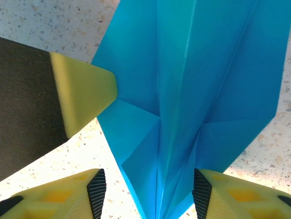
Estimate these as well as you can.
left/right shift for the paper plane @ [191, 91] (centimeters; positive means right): 1.8
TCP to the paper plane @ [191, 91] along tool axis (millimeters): 6
